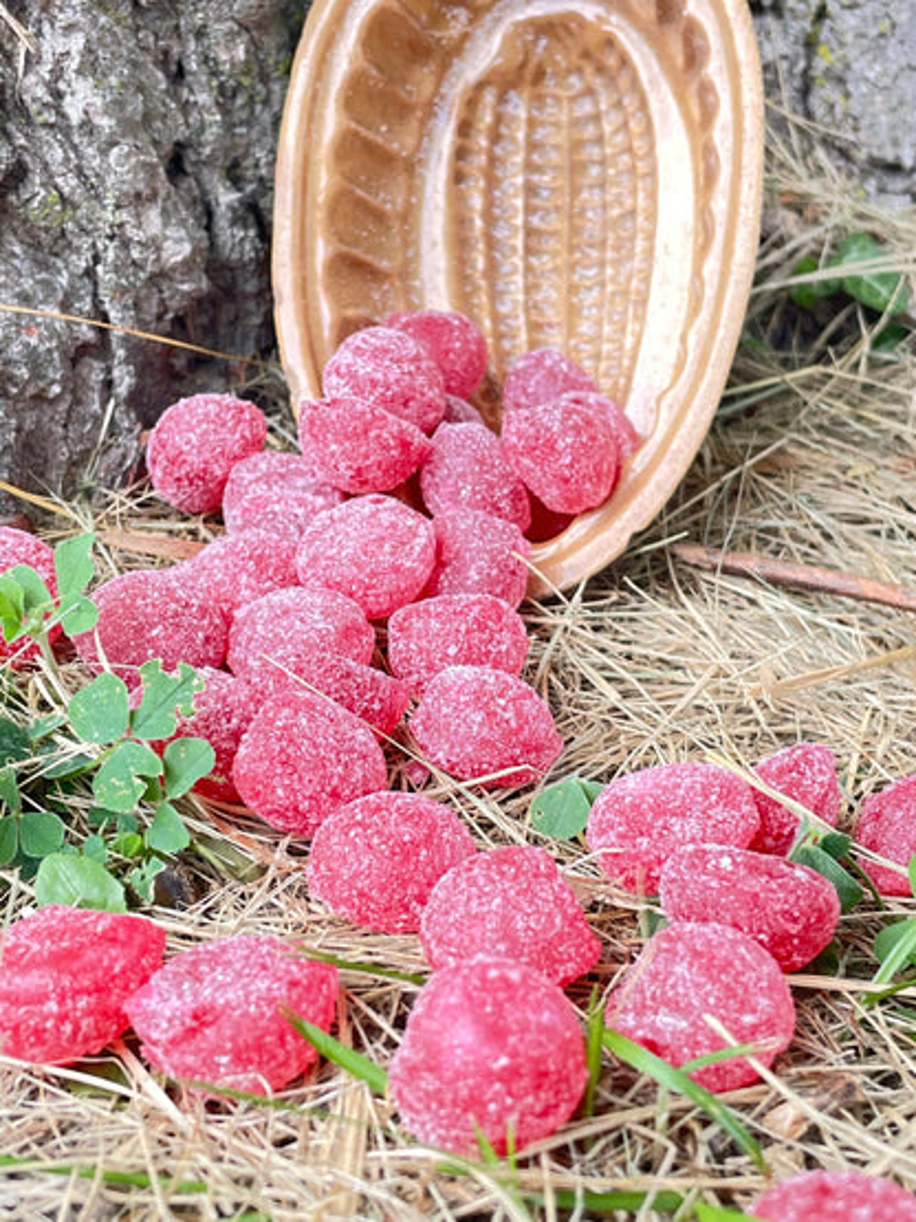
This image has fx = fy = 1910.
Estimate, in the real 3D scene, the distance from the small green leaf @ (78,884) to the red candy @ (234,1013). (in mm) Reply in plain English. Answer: Straight line: 36 millimeters.
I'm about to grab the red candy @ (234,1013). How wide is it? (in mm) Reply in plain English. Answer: Looks like 19 millimeters.
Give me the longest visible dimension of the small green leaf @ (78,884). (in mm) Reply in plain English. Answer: Maybe 12 millimeters.
